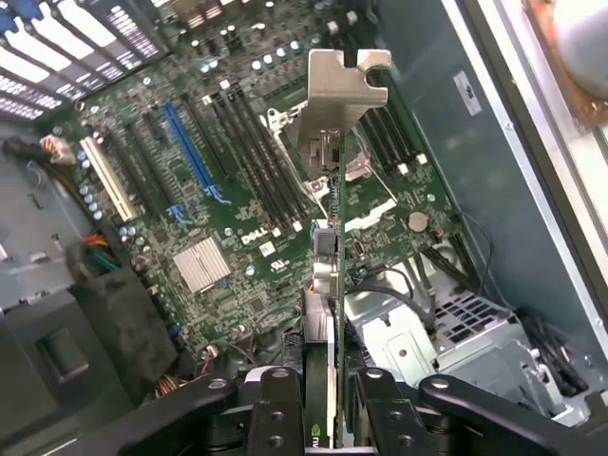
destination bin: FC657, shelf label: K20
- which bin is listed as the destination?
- bin FC657
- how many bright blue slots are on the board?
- there is one bright blue slot.
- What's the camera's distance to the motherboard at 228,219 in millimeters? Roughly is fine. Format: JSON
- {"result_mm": 371}
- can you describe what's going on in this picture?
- a black gripper is holding an expansion card with a metal bracket, seen edge-on, above the inside of an open computer case. below it is a green circuit board with several long slots, a silver heatsink and some cables. metal case panels surround the board.
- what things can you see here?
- a black gripper, a card with a metal bracket, a green motherboard with slots, a heatsink, cables and a metal computer case.
